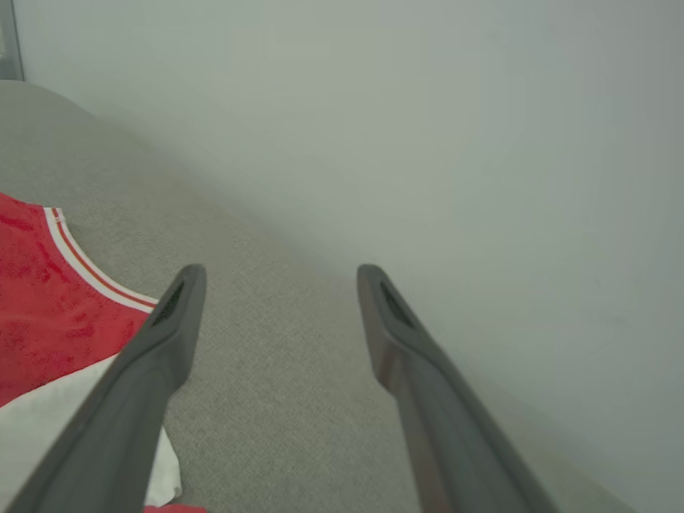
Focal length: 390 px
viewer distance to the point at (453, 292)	555 millimeters.
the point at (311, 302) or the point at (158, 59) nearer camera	The point at (311, 302).
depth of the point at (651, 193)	412 millimeters.
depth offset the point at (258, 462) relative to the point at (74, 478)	208 millimeters.
